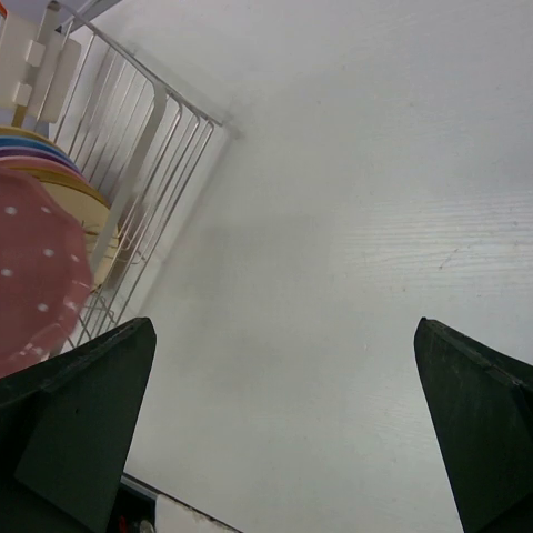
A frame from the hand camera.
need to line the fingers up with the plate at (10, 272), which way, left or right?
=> Left.
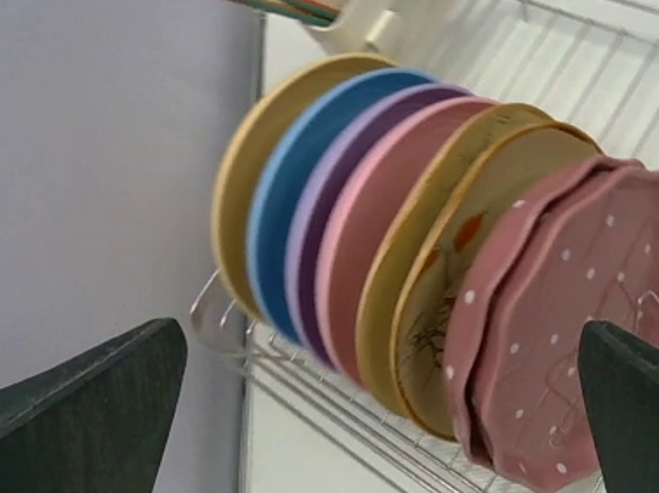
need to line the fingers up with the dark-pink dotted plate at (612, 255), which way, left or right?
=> Right.
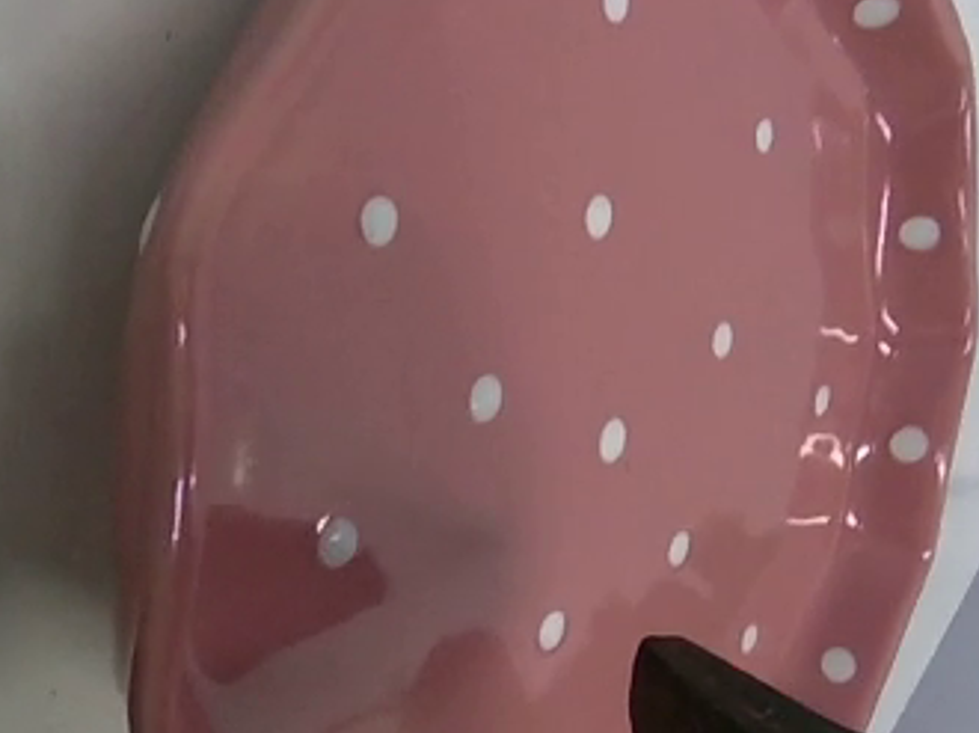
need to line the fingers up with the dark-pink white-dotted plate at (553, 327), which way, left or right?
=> Right.
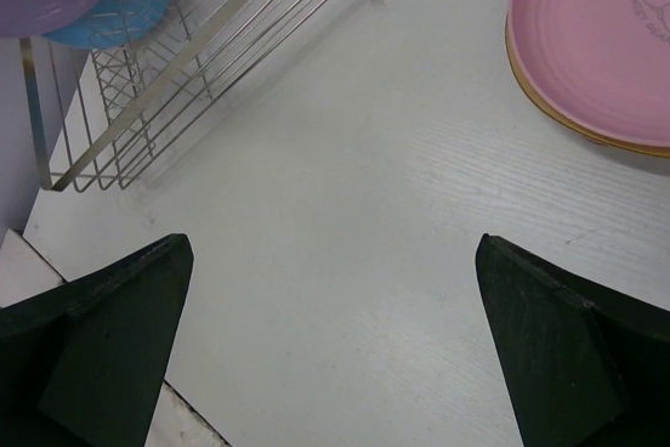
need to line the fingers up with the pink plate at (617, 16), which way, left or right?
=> Right.
